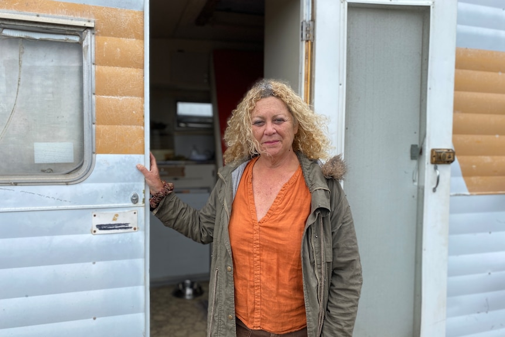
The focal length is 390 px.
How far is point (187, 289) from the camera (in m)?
4.008
